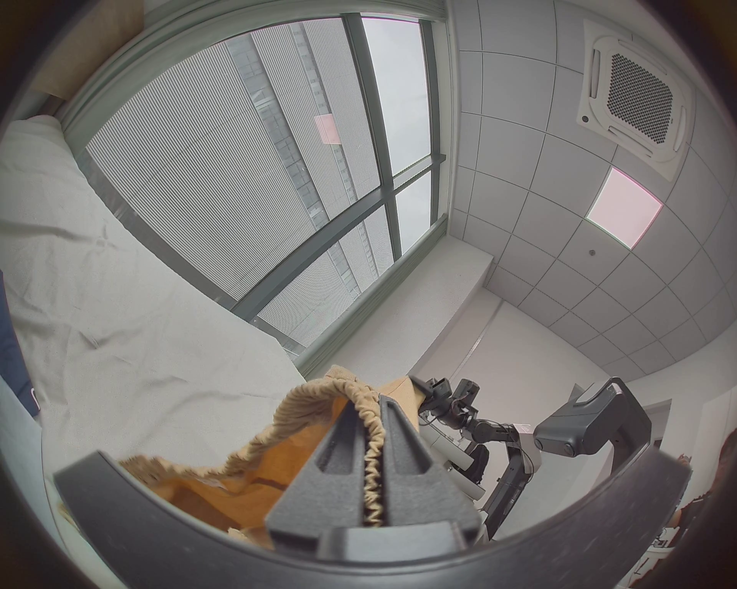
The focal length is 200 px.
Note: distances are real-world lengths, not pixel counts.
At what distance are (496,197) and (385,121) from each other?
141.4 cm

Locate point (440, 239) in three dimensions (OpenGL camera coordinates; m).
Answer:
(1.036, 0.809, -2.743)

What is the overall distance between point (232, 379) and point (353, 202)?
1526 millimetres

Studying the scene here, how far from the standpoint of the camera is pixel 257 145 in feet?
2.745

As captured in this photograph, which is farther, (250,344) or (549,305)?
(549,305)

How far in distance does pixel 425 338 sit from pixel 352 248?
122.2 centimetres

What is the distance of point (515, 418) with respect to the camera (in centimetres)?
201.5

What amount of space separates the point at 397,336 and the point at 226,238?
71.84 inches

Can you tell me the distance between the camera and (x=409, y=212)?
7.125 feet

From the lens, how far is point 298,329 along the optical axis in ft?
5.768

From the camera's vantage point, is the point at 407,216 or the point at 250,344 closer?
the point at 250,344

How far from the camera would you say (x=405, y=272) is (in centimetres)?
246.6

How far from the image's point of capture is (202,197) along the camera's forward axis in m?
0.774

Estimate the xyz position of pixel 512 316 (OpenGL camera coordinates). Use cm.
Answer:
(226.8, -33.6, -272.0)

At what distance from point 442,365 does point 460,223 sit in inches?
77.64

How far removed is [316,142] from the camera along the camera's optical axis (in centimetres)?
106.2

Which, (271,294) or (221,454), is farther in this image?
(271,294)

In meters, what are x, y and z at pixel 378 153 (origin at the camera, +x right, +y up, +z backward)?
(0.076, 1.161, -1.412)

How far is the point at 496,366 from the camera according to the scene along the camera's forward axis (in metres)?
2.419

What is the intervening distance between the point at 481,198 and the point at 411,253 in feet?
3.507

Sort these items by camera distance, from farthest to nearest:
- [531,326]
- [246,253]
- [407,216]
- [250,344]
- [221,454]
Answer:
[531,326], [407,216], [246,253], [250,344], [221,454]

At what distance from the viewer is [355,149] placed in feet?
4.253

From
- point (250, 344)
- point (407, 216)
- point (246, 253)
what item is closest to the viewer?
point (250, 344)
